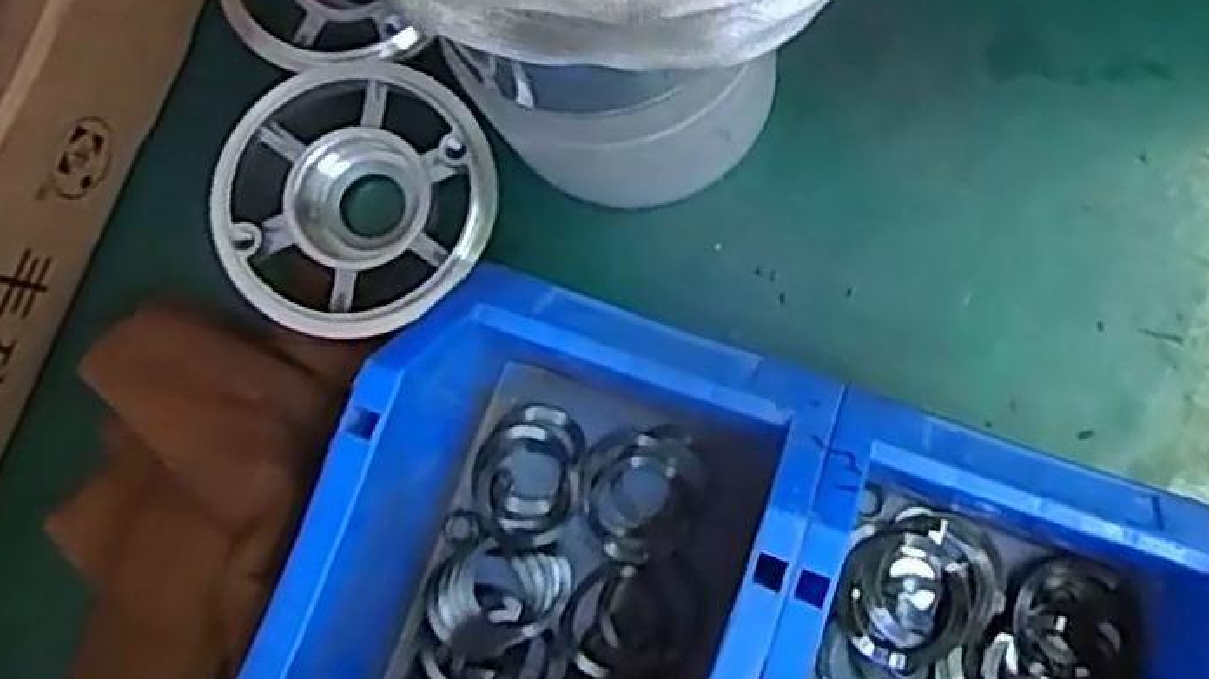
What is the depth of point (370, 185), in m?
0.308
